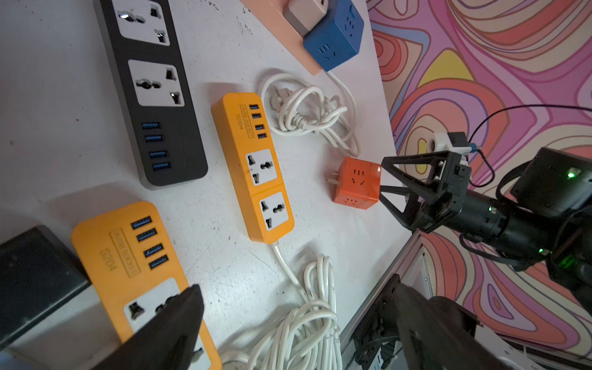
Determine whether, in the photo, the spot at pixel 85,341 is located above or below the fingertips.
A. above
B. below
B
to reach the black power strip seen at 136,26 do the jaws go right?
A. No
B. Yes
A
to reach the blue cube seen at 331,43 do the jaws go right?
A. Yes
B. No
A
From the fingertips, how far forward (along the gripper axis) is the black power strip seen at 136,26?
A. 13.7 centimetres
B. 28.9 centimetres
A
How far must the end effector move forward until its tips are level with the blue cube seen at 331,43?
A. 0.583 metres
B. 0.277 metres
B
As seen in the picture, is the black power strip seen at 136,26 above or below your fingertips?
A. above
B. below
A
